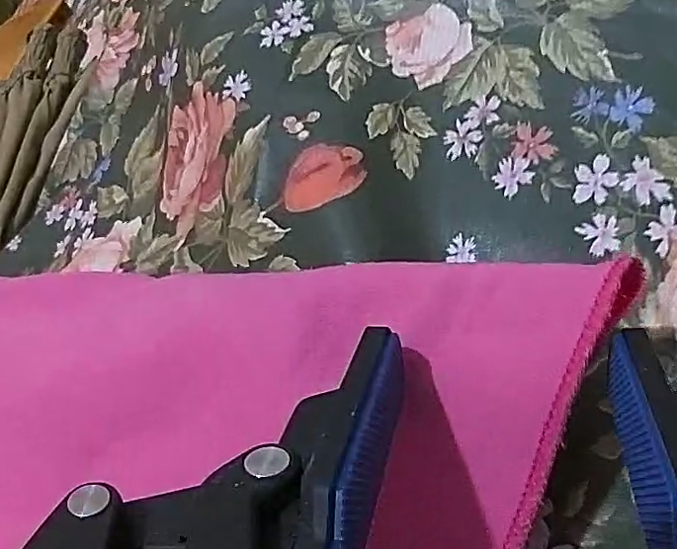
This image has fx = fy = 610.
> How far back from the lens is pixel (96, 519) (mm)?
78 mm
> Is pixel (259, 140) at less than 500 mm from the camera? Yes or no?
Yes
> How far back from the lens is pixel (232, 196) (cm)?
22.5 cm
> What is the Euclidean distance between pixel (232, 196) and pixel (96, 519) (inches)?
6.3 in
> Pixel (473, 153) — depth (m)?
0.191 m
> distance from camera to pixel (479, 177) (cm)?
18.7 cm
